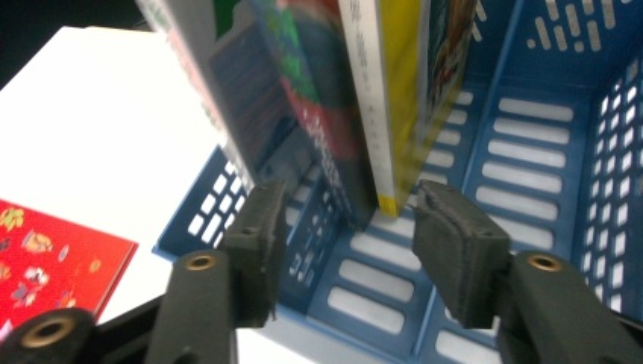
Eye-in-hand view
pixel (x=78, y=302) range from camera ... 29.3 centimeters.
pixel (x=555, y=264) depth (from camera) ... 6.6 centimeters.
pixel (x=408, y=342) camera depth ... 22.9 centimeters.
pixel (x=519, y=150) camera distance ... 27.7 centimeters.
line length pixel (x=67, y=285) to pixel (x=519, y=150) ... 42.2 centimeters.
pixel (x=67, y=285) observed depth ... 30.3 centimeters.
